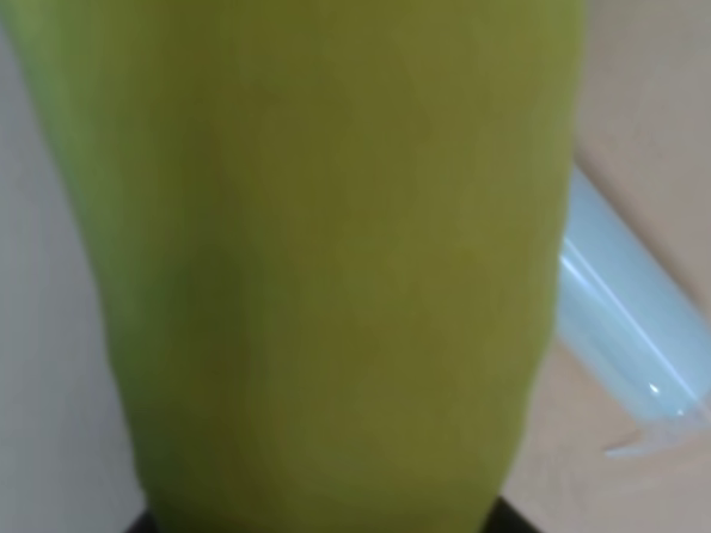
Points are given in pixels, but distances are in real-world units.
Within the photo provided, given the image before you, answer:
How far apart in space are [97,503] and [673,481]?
9.51 inches

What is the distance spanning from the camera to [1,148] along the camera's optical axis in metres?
0.274

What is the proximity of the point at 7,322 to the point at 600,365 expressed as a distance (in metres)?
0.236

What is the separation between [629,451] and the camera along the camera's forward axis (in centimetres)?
31.7

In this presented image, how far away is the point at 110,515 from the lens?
0.285 m

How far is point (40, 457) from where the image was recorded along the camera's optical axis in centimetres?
28.0

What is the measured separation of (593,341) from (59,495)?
0.221 meters

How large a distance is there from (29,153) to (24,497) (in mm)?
129

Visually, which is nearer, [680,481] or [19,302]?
[19,302]

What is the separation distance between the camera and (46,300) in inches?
10.97

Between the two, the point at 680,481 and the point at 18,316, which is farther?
the point at 680,481

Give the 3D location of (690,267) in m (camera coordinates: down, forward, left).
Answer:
(0.000, 0.315, -0.144)

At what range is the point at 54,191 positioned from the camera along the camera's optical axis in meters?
0.277

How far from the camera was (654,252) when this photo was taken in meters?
0.312

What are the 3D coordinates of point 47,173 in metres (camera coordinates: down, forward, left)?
(-0.034, 0.277, 0.114)

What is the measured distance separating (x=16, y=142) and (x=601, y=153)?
0.754 ft

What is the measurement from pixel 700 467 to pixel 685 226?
10.7 cm

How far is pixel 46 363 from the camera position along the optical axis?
28.0 cm

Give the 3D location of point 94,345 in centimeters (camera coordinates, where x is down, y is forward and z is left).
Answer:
(3.0, 28.2, 9.9)

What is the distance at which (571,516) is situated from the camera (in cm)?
31.4
